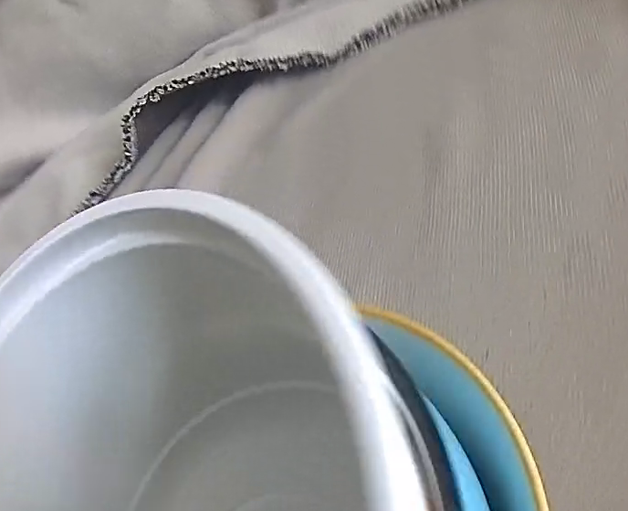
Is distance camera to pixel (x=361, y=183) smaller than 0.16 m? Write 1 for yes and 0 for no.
0
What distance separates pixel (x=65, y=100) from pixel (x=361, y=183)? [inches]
14.8 in.
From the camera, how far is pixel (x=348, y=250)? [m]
0.300 m.
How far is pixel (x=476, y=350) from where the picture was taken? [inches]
8.9 in.
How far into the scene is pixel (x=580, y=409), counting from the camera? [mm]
189 mm.
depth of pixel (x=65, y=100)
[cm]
58.3 cm.
